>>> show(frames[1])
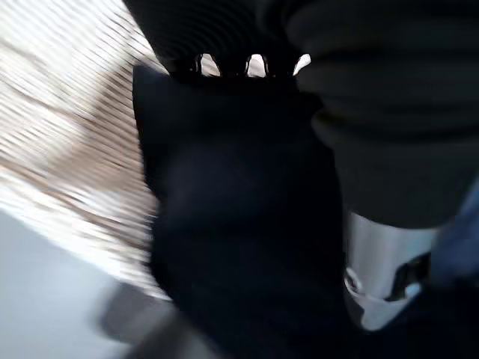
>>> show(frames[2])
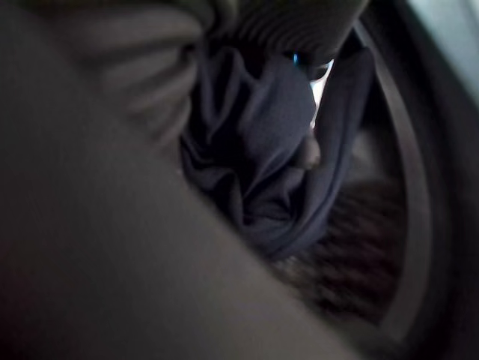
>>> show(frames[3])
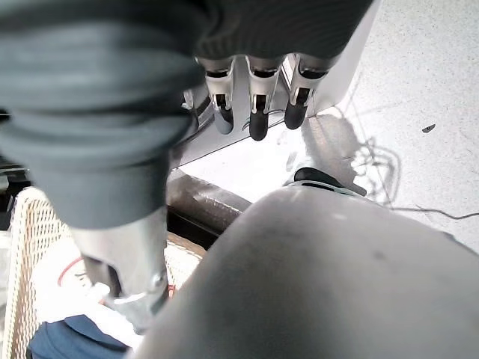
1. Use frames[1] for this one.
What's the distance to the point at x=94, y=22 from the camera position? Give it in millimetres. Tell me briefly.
Maybe 187 mm.
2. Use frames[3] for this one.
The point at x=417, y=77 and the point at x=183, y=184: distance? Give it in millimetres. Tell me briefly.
Looks like 673 mm.
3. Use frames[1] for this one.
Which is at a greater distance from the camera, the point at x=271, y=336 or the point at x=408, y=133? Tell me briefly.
The point at x=271, y=336, I'd say.
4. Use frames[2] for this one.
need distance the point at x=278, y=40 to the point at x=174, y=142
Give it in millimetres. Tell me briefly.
Around 50 mm.
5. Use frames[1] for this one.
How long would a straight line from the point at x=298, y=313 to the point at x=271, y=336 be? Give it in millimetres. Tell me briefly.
Best guess: 20 mm.
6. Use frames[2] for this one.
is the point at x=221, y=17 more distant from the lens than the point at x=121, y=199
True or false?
true
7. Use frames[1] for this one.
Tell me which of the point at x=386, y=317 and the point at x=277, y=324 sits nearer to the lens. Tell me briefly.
The point at x=386, y=317, it seems.
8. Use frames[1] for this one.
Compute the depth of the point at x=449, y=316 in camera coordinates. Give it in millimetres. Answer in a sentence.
The depth is 132 mm.
